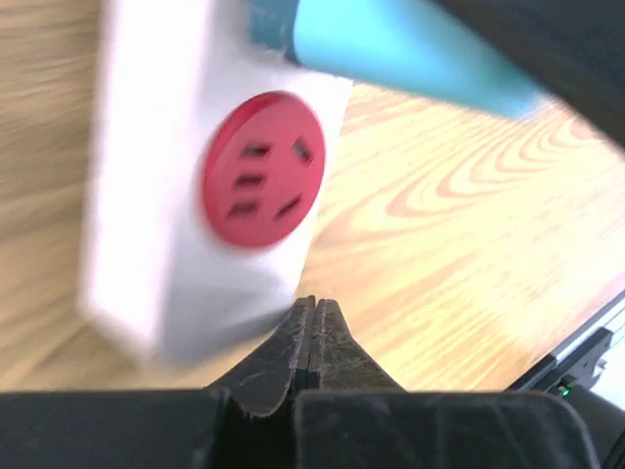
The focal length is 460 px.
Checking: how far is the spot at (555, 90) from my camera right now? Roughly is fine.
5 centimetres
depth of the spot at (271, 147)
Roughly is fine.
10 centimetres
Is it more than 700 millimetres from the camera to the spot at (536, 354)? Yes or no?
no
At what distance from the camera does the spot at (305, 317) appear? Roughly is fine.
12 centimetres
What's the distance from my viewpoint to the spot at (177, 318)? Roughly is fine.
11 centimetres
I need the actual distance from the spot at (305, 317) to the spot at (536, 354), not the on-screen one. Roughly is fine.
29 centimetres
